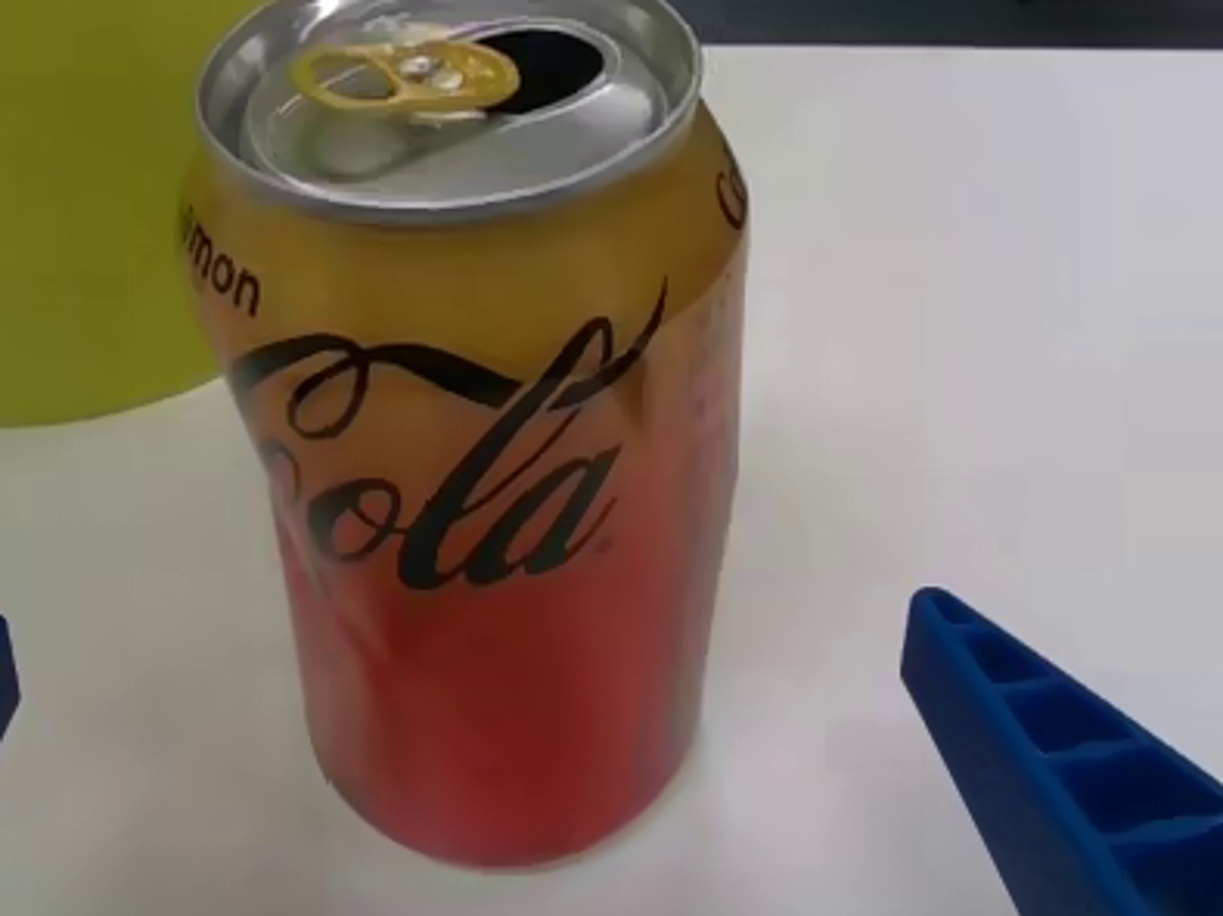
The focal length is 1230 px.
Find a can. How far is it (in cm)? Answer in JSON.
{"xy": [482, 414], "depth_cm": 11.7}
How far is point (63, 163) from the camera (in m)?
0.23
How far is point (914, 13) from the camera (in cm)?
177.8
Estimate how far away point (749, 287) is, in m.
0.28
